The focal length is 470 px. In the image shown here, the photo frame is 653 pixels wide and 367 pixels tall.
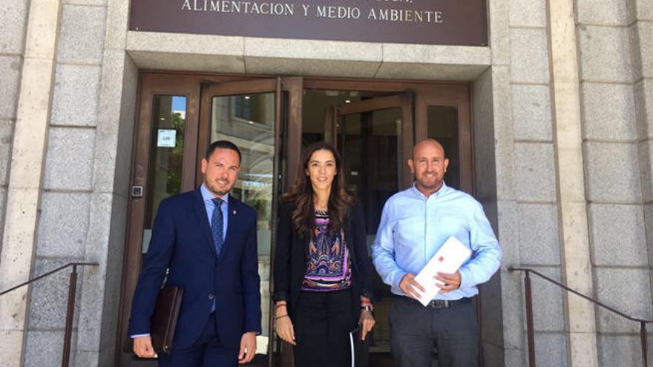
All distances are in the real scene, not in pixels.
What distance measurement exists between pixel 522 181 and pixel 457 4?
6.38 ft

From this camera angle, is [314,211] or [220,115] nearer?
[314,211]

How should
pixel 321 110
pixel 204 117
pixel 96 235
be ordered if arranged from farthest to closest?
pixel 321 110 → pixel 204 117 → pixel 96 235

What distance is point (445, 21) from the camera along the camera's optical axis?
475 centimetres

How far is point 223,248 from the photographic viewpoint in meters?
2.87

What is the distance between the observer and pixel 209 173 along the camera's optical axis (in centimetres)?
298

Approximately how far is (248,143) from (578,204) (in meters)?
3.33

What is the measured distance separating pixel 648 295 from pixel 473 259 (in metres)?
2.44

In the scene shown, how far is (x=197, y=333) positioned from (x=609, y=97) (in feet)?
14.2

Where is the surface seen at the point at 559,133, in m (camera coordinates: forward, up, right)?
(4.50, 0.49, 2.25)

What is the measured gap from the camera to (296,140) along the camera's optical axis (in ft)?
15.5

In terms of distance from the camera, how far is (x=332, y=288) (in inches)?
116

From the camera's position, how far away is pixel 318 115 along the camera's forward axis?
8.23m

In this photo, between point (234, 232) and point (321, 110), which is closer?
point (234, 232)

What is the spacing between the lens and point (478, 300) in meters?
4.67

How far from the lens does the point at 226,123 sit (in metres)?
4.93

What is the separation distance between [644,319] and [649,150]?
1.55 metres

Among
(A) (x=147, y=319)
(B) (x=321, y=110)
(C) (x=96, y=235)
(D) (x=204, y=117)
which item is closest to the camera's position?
(A) (x=147, y=319)

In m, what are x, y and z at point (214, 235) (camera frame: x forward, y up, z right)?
(2.91, -0.33, -0.70)

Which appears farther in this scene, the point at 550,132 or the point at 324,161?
the point at 550,132

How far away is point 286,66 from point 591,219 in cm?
329

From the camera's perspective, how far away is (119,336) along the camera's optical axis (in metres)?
4.40

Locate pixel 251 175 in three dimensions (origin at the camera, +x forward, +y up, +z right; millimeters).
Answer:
(4902, 86, -786)
